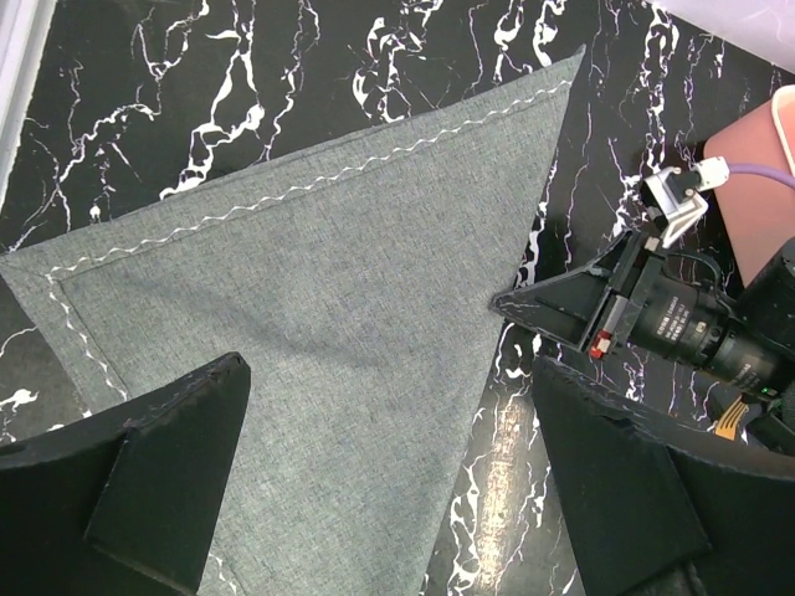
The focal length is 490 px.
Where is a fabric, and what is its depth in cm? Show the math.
Position in the image: (345, 261)
Edge pixels: (288, 156), (427, 560)
Apparent size = √((427 − 288)² + (560 − 156)²) = 427 px
Real size ≈ 34.1 cm
Distance = focal length × real size ÷ apparent size = 490 × 34.1 ÷ 427 = 39.1 cm
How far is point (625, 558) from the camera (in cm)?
9.1
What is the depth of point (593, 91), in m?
0.466
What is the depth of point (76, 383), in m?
0.320
